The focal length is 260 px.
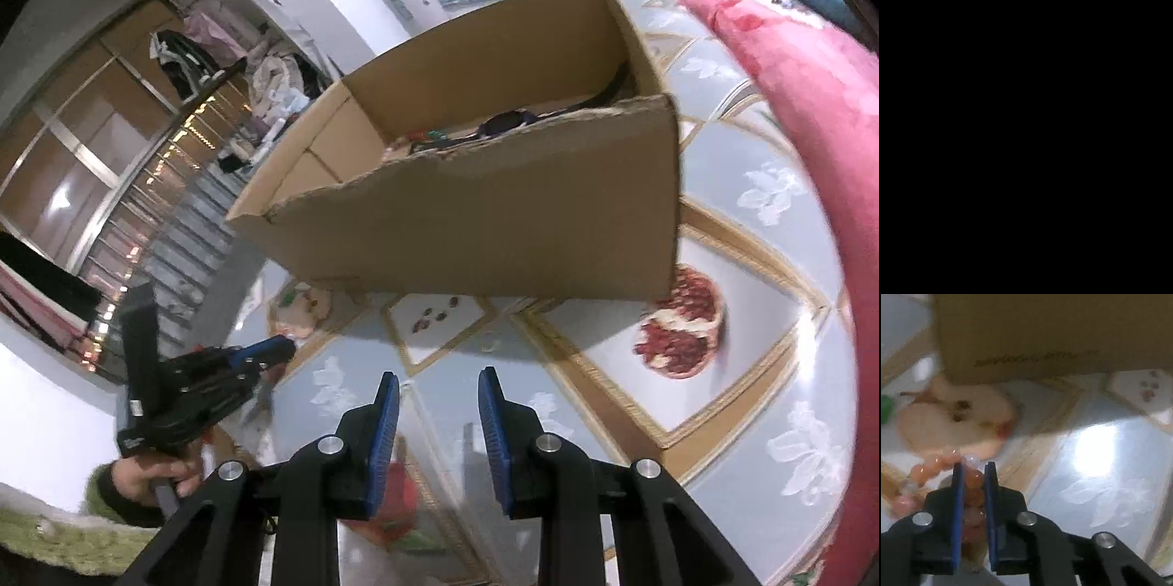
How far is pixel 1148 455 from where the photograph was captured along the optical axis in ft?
0.52

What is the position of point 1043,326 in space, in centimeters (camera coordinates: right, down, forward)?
(1.0, -5.8, 12.2)

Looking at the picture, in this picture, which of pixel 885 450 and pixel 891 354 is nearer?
pixel 885 450

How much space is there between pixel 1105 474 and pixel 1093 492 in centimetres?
1.4

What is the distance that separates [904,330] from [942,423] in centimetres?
9.1

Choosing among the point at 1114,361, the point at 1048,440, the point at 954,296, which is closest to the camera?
the point at 954,296

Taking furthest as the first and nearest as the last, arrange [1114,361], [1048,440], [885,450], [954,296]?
[1114,361] → [1048,440] → [885,450] → [954,296]

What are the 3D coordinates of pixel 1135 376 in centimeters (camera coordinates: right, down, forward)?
(8.8, -4.7, 18.7)

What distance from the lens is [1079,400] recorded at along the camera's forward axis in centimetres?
16.6

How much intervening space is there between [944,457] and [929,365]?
0.07m

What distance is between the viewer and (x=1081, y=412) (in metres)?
0.16

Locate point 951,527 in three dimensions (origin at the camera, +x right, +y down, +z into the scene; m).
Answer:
(-0.024, 0.030, 0.079)

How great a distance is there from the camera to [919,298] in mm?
184

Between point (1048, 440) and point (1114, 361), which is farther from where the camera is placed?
point (1114, 361)

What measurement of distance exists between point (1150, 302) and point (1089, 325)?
0.04 meters

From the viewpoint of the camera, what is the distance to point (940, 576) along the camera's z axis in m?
0.11

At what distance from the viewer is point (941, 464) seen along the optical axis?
0.13 m

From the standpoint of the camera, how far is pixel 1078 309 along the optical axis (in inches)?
4.55

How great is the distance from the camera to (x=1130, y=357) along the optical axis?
0.559 ft

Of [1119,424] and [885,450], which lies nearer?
[885,450]

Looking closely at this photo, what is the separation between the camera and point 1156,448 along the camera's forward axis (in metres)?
0.16

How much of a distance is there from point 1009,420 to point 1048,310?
0.07m

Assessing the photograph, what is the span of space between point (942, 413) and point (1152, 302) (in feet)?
0.47
